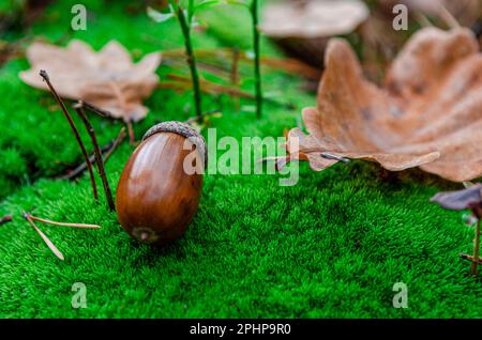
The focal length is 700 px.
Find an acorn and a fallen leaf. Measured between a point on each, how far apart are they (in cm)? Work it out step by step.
Acorn: at (162, 184), depth: about 15.4 cm
Fallen leaf: at (95, 76), depth: about 21.3 cm
Gap in the image plane: about 4.1 cm
Depth gap = 21.3 - 15.4 = 5.9 cm
Total distance = sqrt(gap in the image plane^2 + depth gap^2) = sqrt(4.1^2 + 5.9^2) = 7.2 cm
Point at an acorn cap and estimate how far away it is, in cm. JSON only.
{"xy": [183, 133], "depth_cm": 16.6}
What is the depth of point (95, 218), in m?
0.167
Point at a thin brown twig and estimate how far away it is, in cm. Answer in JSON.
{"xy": [215, 89], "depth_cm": 22.2}
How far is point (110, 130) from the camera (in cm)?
19.9
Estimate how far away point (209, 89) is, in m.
0.221
